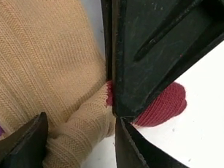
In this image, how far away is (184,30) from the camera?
5.81 inches

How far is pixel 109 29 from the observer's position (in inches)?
6.44

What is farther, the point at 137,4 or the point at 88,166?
the point at 88,166

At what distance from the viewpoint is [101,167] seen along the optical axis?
0.182 metres

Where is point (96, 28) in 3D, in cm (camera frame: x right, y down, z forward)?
(-1.2, -4.0, 20.7)

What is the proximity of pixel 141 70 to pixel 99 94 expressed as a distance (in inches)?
1.17

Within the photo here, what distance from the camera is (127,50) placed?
0.144 m

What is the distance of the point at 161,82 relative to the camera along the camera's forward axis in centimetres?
15.4

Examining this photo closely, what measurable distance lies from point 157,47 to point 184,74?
0.111 m

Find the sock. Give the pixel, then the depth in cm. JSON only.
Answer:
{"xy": [5, 36], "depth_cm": 15.0}

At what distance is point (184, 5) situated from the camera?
0.463 ft

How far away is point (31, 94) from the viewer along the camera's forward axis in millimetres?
151

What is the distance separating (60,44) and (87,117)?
0.145 feet

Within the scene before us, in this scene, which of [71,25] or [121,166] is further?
[71,25]

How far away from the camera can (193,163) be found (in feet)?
0.755

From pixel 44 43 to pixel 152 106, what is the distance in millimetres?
76

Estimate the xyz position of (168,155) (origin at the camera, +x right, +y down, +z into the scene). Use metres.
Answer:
(0.019, 0.024, 0.096)

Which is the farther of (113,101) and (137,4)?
(113,101)
